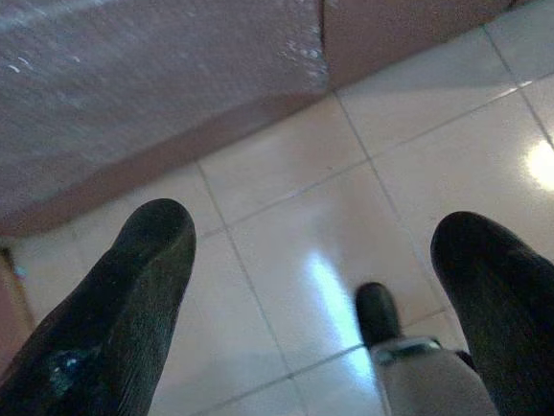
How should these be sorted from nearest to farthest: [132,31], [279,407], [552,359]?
[552,359] → [132,31] → [279,407]

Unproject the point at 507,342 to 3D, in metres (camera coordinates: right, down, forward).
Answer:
(0.044, 0.026, 0.072)

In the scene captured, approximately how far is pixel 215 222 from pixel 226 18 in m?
0.402

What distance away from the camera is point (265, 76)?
487 mm

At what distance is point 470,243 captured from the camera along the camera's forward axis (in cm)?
8.7

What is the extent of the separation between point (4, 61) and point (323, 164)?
481 mm

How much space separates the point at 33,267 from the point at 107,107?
47.8cm

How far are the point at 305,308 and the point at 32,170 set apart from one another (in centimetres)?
45.3

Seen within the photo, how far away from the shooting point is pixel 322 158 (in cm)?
69.0

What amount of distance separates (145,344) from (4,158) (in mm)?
451

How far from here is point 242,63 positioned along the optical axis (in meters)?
0.441

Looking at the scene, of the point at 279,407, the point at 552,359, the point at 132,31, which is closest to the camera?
the point at 552,359

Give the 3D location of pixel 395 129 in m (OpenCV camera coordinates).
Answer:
(0.210, -0.139, 0.678)

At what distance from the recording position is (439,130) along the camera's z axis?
0.668 meters

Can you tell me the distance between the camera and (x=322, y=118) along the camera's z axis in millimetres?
696

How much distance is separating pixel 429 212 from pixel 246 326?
1.234 ft

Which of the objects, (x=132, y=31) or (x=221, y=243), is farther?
(x=221, y=243)

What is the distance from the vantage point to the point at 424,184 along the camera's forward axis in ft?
2.173

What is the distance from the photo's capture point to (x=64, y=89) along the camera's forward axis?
1.209 ft

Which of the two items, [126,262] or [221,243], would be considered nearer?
[126,262]

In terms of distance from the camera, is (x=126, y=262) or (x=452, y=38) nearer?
(x=126, y=262)

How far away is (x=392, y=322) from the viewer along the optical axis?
0.617 meters

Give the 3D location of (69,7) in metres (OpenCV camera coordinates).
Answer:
(-0.157, -0.152, 0.297)
